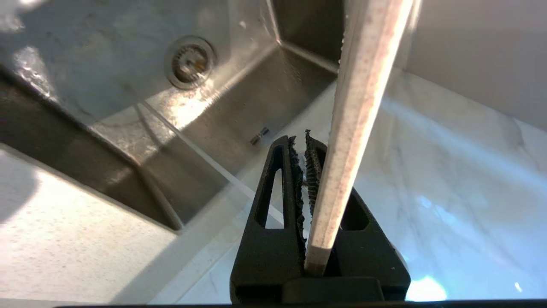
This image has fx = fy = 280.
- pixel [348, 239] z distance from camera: 8.2cm
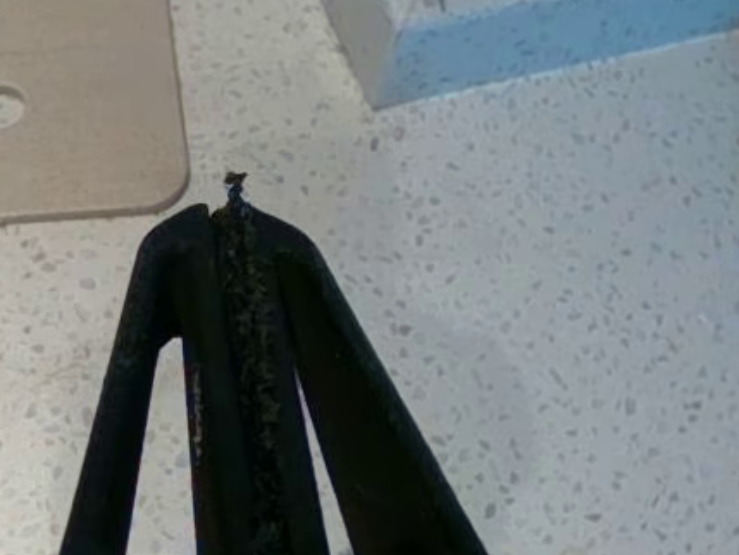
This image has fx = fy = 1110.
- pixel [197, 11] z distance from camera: 37.3cm
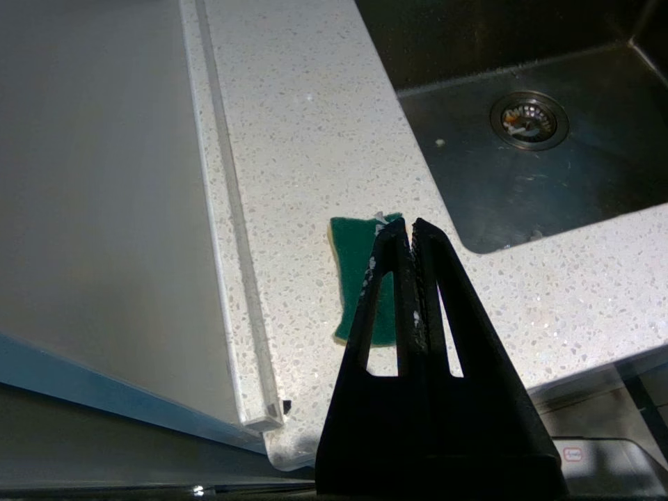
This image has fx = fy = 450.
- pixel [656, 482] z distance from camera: 76.0cm
